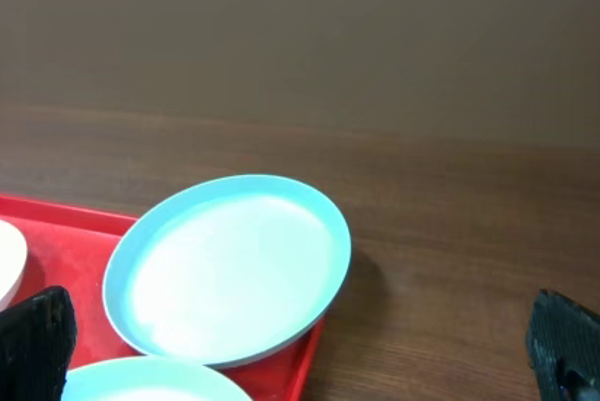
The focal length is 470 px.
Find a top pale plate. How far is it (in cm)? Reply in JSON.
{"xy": [226, 270], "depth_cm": 37.3}
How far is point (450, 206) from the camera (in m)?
0.47
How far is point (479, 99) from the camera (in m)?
0.59
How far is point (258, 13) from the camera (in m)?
0.61
